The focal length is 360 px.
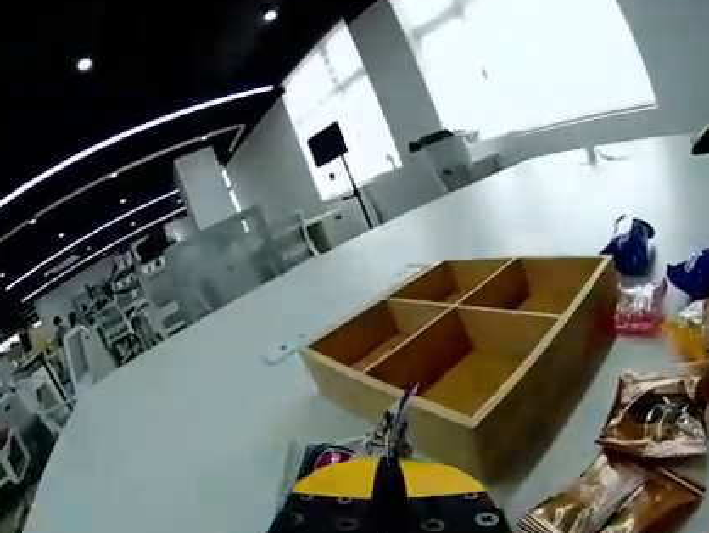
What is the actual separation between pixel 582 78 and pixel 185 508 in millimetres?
2640

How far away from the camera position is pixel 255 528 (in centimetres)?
17.4

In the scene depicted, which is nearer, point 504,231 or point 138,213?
point 504,231

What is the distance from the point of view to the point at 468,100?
8.280ft

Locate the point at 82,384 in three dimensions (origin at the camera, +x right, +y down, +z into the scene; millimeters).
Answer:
(-1730, 685, 1651)

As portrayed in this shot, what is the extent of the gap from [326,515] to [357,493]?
0.044 ft

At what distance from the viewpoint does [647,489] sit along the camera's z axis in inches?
3.43

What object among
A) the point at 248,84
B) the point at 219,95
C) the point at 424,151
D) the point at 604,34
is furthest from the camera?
the point at 248,84

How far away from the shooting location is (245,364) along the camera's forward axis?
0.47 meters

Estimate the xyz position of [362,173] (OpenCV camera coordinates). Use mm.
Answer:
(77, -1050, 3946)

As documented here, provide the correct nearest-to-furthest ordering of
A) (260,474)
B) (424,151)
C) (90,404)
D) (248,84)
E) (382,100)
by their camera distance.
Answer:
1. (260,474)
2. (90,404)
3. (424,151)
4. (382,100)
5. (248,84)

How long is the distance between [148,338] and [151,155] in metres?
2.84

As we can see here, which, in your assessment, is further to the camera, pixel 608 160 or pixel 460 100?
pixel 460 100

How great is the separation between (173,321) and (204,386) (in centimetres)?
244.1

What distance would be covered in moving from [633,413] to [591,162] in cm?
120.0

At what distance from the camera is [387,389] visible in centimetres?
20.0

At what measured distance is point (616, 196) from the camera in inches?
21.02

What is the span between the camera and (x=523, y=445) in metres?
0.16

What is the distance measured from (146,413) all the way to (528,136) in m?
2.68

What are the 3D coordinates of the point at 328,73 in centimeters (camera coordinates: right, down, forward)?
(-33.0, -218.0, 360.3)

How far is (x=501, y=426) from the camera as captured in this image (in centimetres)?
15.1

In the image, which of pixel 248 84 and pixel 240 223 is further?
pixel 248 84

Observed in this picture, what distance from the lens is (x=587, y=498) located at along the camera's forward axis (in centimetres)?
10.2
